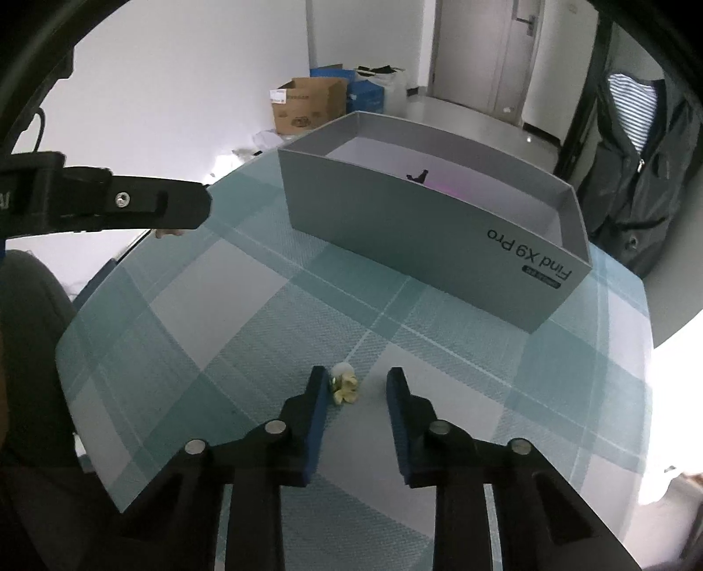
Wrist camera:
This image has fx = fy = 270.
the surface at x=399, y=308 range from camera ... 15 cm
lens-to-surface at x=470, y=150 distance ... 16 cm
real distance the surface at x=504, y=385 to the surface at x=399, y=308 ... 7 cm
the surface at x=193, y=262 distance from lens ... 17 cm
